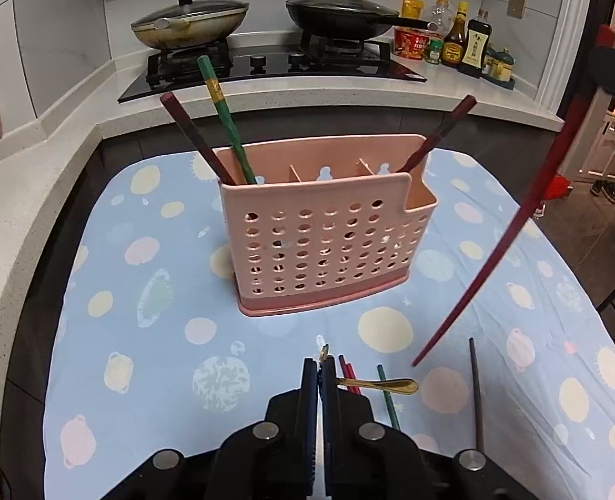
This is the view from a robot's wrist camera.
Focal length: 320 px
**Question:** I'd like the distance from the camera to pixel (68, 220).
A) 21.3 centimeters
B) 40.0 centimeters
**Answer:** B

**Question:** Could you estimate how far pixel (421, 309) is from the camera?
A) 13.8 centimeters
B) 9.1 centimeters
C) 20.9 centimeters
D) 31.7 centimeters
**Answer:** D

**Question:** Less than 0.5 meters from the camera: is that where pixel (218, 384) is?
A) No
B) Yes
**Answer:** B

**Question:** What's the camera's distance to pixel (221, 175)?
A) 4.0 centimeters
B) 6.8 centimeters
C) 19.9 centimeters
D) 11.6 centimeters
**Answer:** C

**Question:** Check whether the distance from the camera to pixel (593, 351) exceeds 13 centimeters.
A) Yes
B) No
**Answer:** A

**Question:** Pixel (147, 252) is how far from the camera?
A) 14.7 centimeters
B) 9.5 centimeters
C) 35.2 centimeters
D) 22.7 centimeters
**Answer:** C

